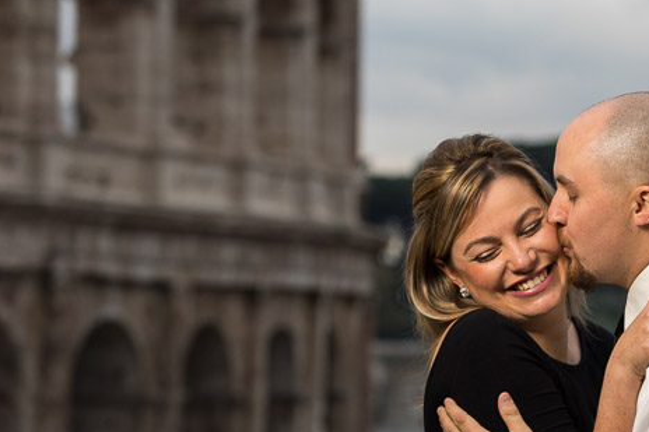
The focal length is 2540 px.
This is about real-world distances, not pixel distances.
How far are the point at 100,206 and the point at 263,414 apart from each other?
4935 mm

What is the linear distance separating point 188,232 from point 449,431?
24.7m

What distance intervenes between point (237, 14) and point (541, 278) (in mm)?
26369

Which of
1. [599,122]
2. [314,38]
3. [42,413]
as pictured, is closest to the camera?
[599,122]

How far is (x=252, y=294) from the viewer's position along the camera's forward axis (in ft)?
104

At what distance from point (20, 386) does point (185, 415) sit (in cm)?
423

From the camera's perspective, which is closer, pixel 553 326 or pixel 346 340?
pixel 553 326

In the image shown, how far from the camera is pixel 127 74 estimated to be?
30030 mm

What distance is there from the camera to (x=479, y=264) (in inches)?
234

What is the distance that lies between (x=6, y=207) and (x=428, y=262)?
70.8 ft

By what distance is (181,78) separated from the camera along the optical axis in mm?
31930

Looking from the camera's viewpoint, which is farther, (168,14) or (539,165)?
(168,14)

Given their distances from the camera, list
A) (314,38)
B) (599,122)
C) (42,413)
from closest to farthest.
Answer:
(599,122)
(42,413)
(314,38)

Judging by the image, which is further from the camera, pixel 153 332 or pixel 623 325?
pixel 153 332

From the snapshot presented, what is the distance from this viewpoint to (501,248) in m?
5.92

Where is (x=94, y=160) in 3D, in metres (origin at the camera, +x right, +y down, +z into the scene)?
(-2.60, -0.63, 28.92)

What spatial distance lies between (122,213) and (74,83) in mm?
2446

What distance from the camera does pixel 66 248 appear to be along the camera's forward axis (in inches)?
1112

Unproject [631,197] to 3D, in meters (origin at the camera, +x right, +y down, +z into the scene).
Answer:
(0.67, -0.04, 5.50)

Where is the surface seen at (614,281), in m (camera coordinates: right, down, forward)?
(0.65, 0.15, 5.70)

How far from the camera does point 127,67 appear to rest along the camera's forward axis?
30079mm

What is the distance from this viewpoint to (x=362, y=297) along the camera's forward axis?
35.3 m

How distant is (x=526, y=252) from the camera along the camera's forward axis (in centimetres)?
587
